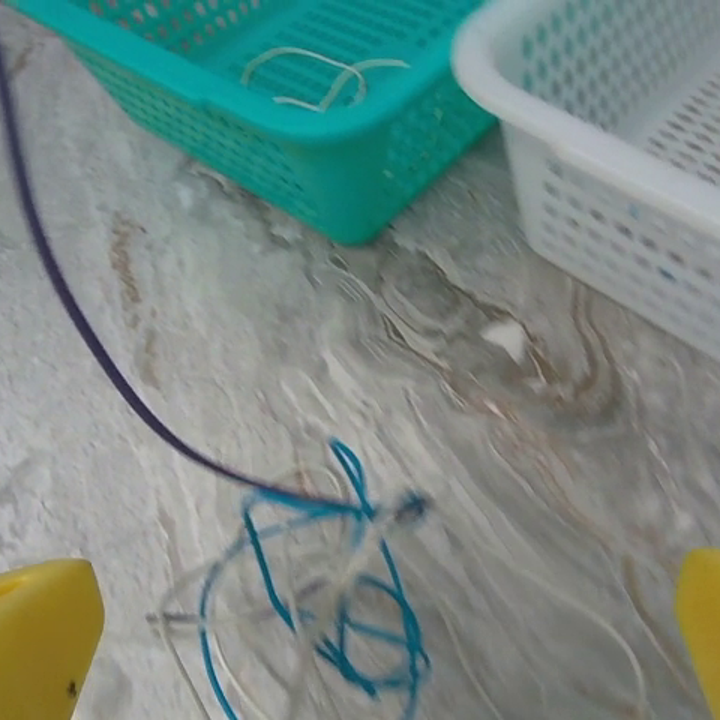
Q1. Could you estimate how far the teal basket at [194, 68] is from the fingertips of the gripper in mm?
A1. 203 millimeters

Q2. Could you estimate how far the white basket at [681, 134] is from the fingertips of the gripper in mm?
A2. 325 millimeters

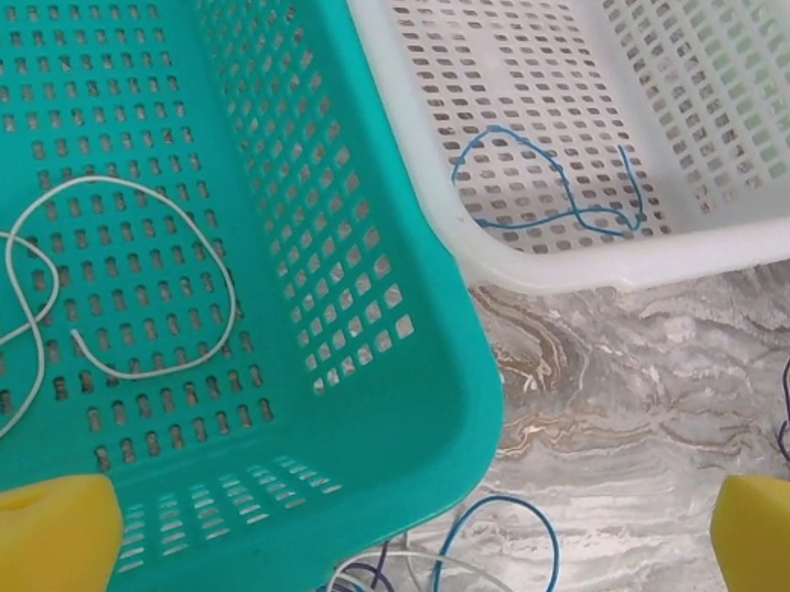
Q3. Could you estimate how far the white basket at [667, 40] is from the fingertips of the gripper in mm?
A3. 371 millimeters

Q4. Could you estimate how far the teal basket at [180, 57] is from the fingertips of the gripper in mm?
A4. 276 millimeters

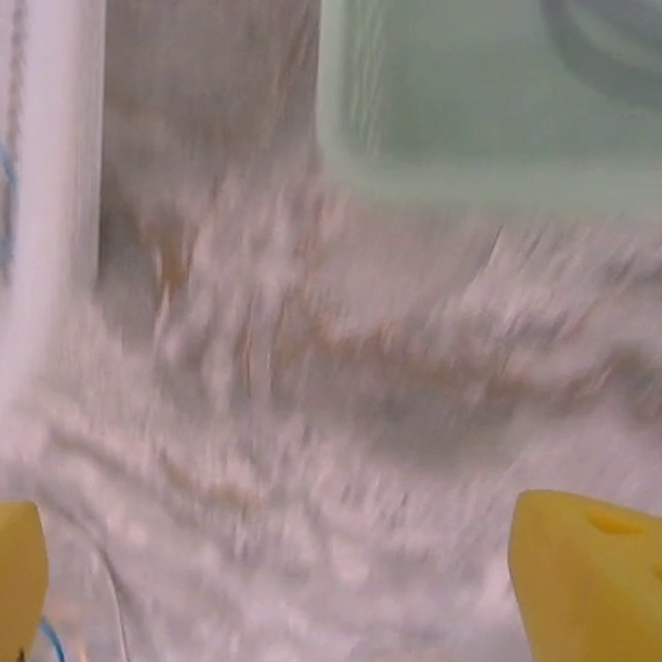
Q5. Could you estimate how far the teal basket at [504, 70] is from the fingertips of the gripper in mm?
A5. 186 millimeters

